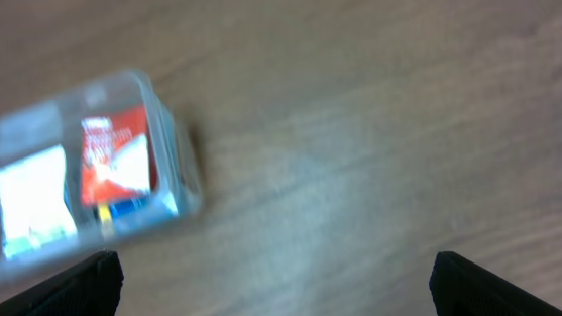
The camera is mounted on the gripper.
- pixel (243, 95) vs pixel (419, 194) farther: pixel (243, 95)
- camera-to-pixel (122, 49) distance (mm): 424
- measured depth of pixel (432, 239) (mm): 304
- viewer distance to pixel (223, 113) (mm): 374
